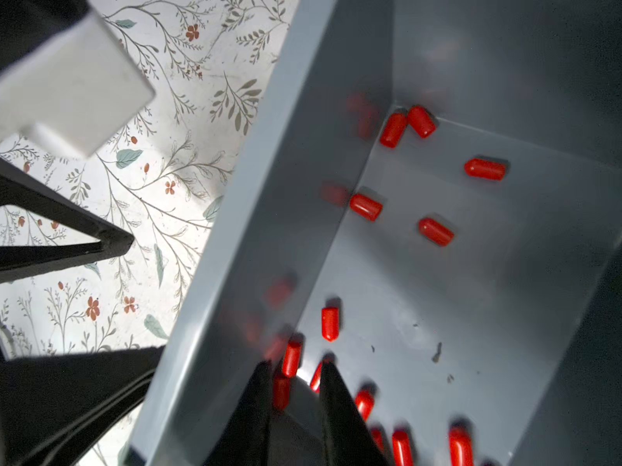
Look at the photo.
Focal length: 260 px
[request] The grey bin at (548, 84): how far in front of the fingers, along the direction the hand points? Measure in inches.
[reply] 2.4 in
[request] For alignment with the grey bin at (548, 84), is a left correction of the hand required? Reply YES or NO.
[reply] NO
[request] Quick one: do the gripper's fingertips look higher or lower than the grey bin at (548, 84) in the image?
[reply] lower
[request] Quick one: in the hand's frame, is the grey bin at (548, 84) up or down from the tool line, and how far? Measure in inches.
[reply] up: 3.5 in
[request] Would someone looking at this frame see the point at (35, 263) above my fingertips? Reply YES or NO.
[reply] YES
